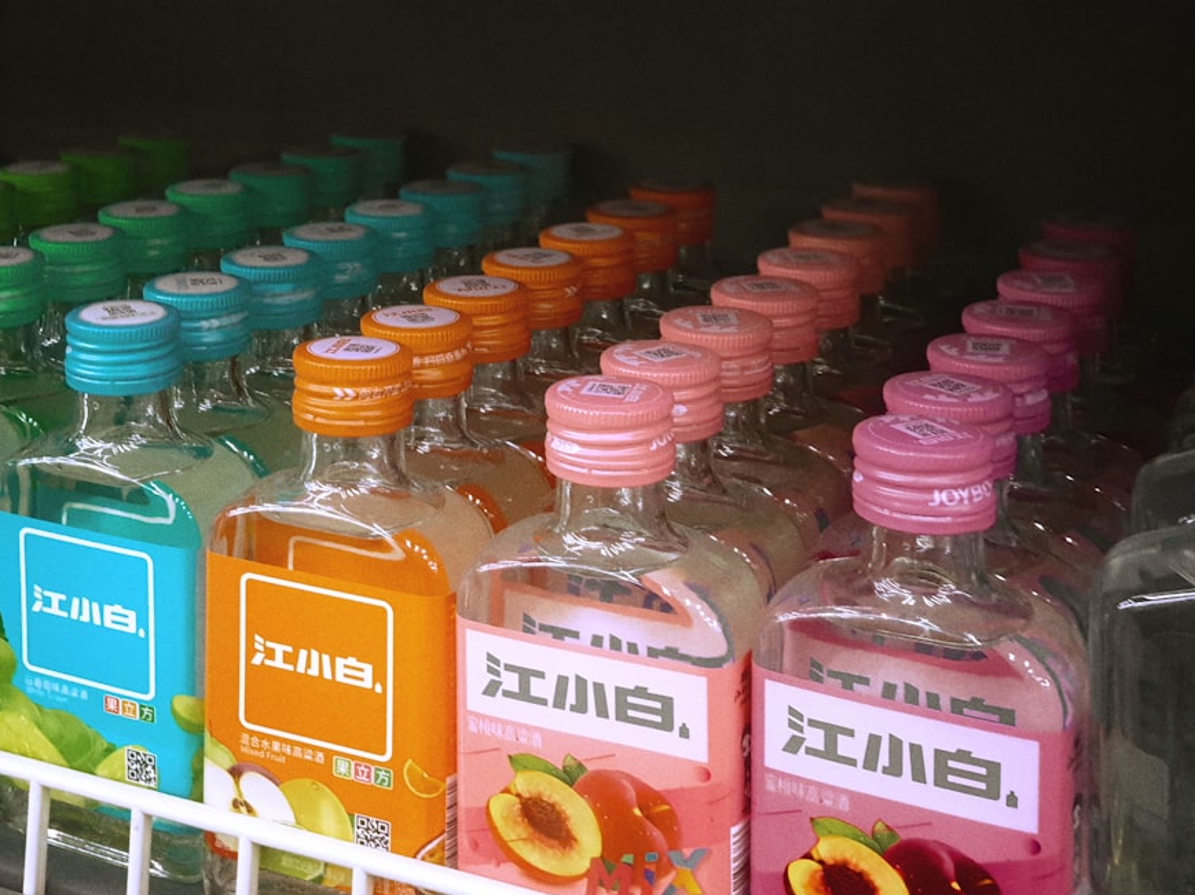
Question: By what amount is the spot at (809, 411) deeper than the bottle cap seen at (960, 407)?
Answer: Around 14.2cm, I think.

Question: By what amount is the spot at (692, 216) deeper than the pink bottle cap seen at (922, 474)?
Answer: Around 28.7cm, I think.

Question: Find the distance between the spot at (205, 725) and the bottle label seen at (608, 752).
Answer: The distance is about 11.5cm.

